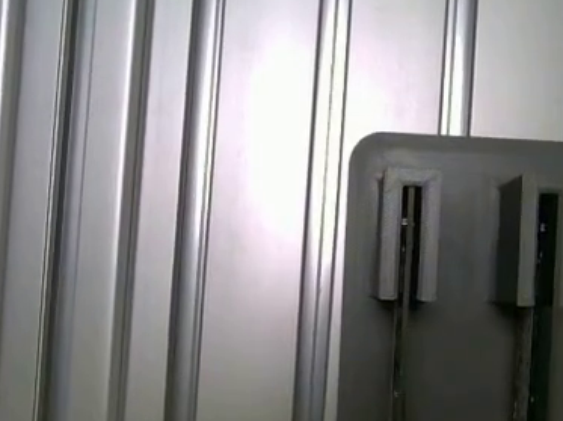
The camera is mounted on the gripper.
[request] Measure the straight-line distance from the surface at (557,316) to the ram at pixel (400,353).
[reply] 0.049 m
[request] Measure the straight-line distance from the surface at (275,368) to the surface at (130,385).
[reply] 0.045 m
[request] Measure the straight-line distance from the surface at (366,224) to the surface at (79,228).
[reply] 0.090 m
